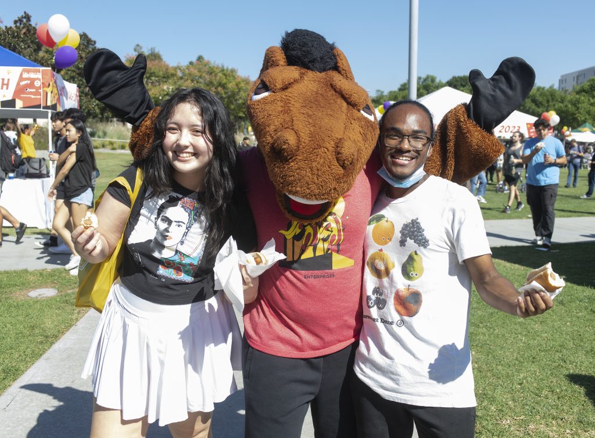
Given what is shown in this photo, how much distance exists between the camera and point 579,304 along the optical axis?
5.20 metres

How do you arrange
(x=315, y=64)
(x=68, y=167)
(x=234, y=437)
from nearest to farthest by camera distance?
(x=315, y=64) → (x=234, y=437) → (x=68, y=167)

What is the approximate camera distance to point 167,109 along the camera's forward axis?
1.99m

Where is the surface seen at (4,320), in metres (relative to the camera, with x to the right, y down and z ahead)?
(-2.66, 0.93, 4.59)

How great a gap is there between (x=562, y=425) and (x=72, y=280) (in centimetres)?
515

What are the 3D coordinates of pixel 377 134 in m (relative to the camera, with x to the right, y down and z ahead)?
(0.30, -0.31, 1.88)

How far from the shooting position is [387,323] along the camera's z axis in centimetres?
192

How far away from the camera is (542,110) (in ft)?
192

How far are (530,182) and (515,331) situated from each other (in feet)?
13.2

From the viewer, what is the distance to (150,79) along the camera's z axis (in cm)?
3538

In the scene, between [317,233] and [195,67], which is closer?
[317,233]

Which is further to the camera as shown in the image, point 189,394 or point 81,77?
point 81,77

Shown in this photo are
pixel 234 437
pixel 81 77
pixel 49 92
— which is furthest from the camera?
pixel 81 77

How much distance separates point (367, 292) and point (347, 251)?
18 cm

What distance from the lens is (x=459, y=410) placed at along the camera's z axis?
1847 mm

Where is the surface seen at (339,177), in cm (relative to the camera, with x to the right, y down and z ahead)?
(14, -14, 166)

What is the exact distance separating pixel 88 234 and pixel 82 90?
117 ft

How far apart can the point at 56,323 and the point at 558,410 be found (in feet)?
13.3

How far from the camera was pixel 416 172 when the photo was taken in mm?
1956

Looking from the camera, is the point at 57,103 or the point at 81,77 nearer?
the point at 57,103

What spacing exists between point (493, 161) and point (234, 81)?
33482 millimetres

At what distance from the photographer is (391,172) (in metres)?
1.94

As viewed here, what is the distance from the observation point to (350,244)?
6.50 ft
